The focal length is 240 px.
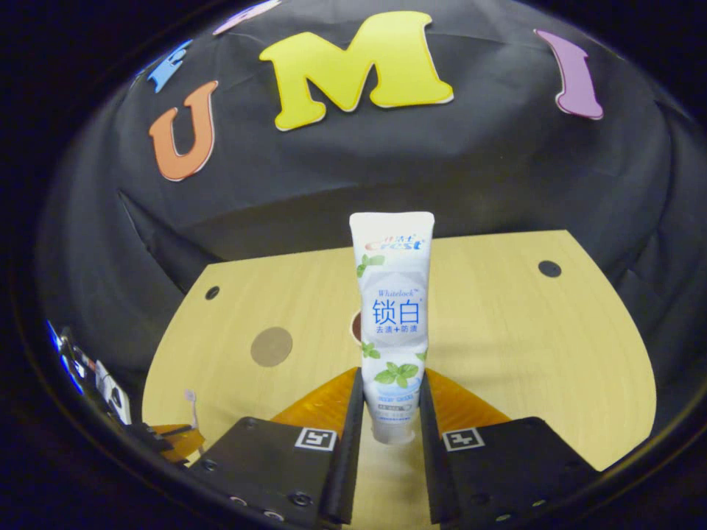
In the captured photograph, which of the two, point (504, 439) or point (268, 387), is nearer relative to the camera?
point (504, 439)

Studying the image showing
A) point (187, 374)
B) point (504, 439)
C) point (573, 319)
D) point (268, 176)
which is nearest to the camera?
point (504, 439)

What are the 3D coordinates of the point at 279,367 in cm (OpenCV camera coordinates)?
(-11.3, 16.5, 31.4)

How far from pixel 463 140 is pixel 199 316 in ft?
2.144

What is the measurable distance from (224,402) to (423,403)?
0.339 metres

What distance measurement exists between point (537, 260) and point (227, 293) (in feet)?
2.097

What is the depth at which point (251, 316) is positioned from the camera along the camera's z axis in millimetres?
414

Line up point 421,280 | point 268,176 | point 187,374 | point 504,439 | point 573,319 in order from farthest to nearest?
point 268,176 > point 187,374 > point 573,319 > point 421,280 > point 504,439

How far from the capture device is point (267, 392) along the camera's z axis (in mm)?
282

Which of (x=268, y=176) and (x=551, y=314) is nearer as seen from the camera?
(x=551, y=314)

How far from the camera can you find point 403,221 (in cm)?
11.7

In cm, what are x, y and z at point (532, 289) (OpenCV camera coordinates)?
(28.0, 3.7, 30.6)

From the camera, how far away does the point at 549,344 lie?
0.228m

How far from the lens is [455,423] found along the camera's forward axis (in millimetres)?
70

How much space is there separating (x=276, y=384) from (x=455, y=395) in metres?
0.280

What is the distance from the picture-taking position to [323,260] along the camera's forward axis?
1.622 ft

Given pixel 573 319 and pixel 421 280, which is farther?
pixel 573 319

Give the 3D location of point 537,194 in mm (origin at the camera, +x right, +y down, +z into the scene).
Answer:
(355, -173, 361)

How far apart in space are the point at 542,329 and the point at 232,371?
1.572 feet

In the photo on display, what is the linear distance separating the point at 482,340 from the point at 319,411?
0.858 feet

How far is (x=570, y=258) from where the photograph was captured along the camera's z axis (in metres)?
0.328

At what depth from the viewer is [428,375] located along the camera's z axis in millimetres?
121

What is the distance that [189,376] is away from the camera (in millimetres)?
328
